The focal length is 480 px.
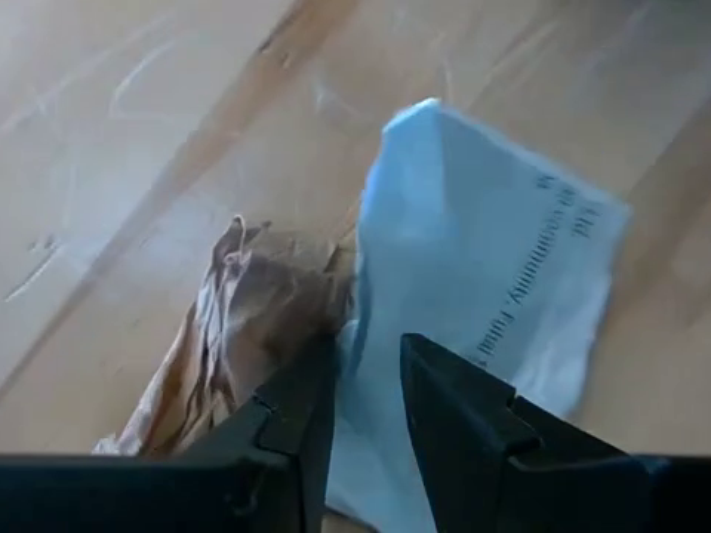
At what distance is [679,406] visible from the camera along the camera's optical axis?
11.9cm

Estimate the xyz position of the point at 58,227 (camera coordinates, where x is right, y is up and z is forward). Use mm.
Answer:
(-67, 9, 103)

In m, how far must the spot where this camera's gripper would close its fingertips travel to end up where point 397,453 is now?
0.024

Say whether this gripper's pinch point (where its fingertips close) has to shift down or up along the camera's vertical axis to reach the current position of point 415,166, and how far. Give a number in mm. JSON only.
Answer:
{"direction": "up", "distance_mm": 42}

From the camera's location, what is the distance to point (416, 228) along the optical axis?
0.108 m

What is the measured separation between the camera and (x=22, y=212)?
0.336ft

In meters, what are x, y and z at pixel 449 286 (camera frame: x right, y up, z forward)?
(0.021, -0.005, 0.110)

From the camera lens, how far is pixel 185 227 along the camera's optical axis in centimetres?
10.6

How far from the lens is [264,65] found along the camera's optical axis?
10.3cm

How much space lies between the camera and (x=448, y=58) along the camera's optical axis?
106 mm

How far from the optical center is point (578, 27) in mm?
107

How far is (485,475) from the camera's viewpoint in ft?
0.201

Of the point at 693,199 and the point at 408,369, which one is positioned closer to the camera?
the point at 408,369

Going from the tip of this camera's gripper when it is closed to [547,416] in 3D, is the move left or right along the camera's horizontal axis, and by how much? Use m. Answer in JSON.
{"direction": "right", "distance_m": 0.024}

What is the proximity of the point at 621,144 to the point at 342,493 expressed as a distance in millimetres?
102

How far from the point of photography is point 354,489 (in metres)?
0.111

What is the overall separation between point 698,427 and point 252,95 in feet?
0.429

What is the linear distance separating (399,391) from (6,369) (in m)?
0.092

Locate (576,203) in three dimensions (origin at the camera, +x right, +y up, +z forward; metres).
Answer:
(0.050, 0.014, 0.111)

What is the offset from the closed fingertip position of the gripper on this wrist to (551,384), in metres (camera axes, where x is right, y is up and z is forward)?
(0.043, -0.007, 0.004)

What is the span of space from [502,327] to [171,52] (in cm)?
9.6

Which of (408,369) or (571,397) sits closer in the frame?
(408,369)

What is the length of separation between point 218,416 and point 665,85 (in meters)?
0.123

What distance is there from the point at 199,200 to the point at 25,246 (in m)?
0.041
